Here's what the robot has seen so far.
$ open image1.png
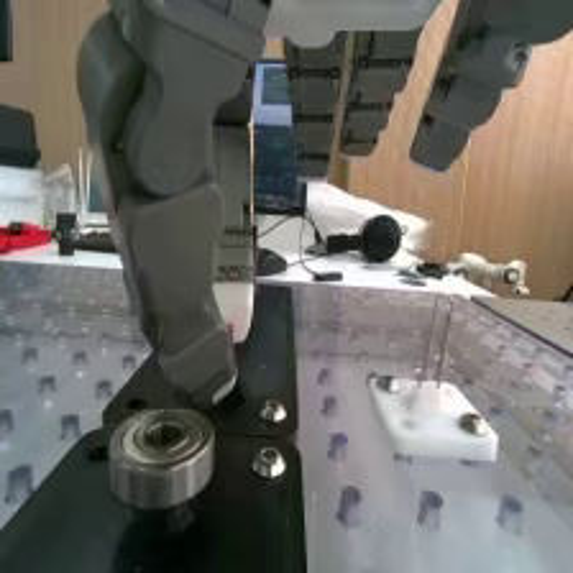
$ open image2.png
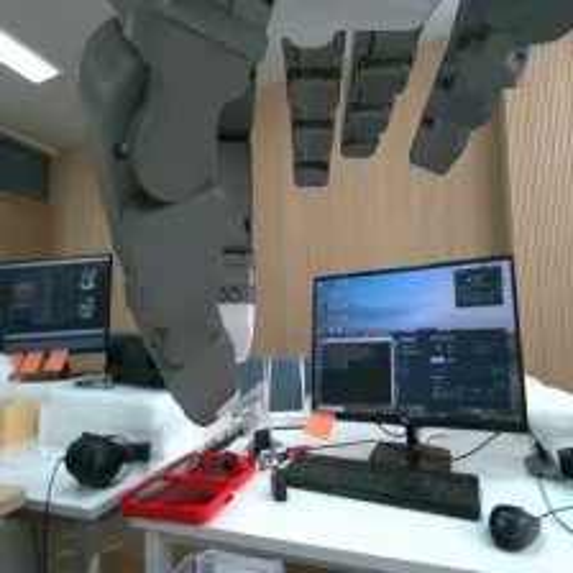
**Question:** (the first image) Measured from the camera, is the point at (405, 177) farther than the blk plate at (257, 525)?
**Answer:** yes

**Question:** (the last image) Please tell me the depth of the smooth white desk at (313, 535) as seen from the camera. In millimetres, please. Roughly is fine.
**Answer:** 620

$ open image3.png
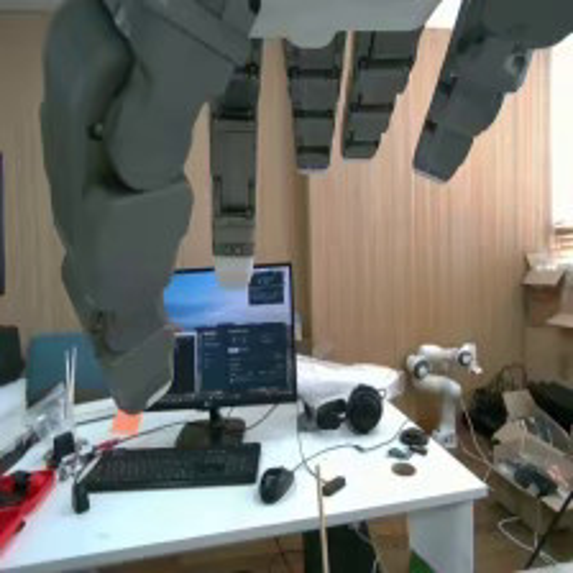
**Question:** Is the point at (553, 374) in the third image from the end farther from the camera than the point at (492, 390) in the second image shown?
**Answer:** no

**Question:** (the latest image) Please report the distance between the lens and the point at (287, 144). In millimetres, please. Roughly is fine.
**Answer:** 2824

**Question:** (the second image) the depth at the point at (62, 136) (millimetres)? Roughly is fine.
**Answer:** 3884

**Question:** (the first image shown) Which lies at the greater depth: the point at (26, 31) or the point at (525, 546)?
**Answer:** point at (26, 31)

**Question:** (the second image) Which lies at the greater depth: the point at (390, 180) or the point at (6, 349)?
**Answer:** point at (390, 180)

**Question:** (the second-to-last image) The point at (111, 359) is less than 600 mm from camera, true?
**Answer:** no

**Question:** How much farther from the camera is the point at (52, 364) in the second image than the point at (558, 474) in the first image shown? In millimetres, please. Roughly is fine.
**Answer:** 1364

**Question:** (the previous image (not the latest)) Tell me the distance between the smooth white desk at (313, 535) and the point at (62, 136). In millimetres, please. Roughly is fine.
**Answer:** 4456

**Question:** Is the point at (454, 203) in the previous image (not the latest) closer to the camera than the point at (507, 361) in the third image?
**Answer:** yes

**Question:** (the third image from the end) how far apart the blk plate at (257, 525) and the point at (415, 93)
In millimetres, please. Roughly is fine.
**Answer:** 2695

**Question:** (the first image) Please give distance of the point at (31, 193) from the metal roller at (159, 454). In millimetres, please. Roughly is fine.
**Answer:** 1410

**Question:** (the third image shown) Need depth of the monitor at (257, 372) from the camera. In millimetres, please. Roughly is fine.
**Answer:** 1060

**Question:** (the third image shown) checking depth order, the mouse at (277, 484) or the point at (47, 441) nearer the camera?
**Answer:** mouse at (277, 484)

